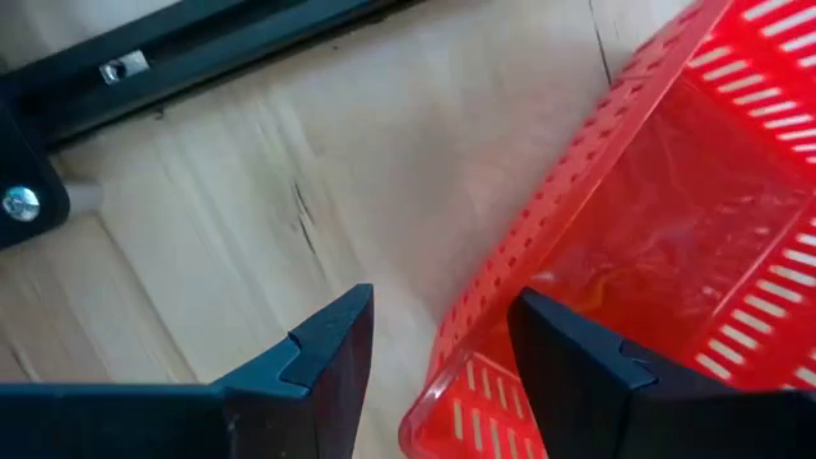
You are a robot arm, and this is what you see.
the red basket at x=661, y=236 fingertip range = 10.0 cm
